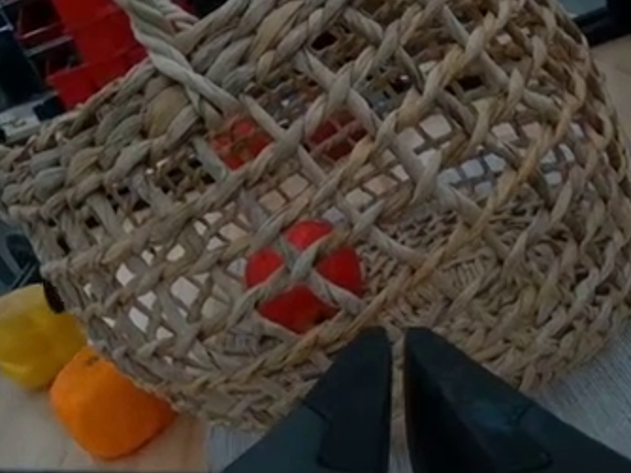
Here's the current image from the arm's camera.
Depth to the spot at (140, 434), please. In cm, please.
38 cm.
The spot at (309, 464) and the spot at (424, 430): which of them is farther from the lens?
The spot at (424, 430), by depth.
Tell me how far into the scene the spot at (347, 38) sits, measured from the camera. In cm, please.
I'd estimate 19 cm.
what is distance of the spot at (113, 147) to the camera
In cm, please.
Roughly 20 cm from the viewpoint.
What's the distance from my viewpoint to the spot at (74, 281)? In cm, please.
The depth is 21 cm.
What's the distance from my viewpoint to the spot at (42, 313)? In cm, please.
The depth is 48 cm.
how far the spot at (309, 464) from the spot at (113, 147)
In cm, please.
The distance is about 16 cm.
